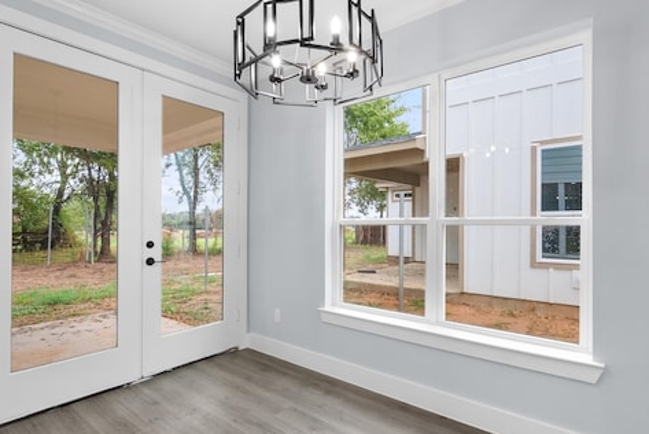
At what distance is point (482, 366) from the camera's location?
2.35 meters

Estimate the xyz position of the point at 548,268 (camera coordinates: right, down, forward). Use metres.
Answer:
(1.37, 0.32, 2.30)

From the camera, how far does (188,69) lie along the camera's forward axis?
3405 millimetres

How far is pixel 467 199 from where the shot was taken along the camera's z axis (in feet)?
8.62

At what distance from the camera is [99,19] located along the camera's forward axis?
2821mm

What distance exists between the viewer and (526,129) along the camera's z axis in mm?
2405

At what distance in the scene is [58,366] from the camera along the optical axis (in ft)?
8.48

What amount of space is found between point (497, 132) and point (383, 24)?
118 centimetres

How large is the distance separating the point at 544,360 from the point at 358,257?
1559 mm

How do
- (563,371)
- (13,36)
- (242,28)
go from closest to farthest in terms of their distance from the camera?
1. (242,28)
2. (563,371)
3. (13,36)

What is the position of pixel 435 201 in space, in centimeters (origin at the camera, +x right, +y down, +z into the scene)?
(80, -11, 273)

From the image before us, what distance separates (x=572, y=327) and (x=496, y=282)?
1.63ft

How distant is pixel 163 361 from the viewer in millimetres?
3167

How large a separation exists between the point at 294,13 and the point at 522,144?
6.03ft

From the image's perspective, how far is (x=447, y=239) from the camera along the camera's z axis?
8.90 ft

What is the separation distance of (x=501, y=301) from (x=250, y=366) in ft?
7.11

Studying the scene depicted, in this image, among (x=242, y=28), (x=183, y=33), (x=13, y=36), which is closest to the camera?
(x=242, y=28)

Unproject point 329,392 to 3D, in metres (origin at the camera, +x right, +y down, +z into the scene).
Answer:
(0.04, 1.34, 2.86)

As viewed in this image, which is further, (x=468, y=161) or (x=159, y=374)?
(x=159, y=374)

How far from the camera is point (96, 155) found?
2.83 m

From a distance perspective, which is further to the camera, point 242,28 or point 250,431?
point 250,431

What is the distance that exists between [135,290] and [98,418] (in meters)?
0.91
